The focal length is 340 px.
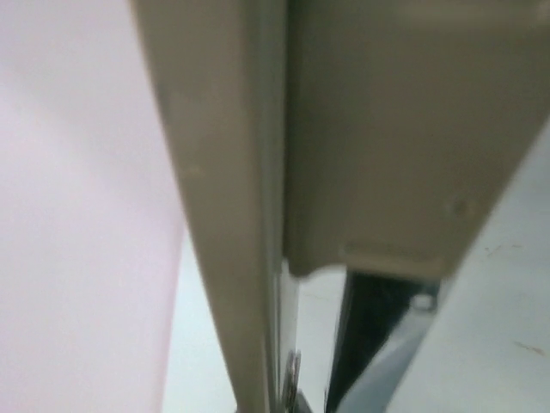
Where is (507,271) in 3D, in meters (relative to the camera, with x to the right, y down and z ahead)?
(0.102, 0.028, 0.148)

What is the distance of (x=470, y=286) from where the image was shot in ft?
0.54

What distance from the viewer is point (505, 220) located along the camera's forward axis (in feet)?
0.48

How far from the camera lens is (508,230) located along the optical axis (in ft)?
0.48

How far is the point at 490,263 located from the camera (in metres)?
0.15

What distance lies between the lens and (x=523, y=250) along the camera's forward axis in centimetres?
14.2

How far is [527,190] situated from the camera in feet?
0.46

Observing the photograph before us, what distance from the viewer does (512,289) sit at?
0.482 feet

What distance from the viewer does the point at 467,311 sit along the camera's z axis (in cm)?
16.4

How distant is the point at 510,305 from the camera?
14.8 centimetres

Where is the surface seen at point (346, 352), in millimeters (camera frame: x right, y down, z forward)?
(7, 14, 32)
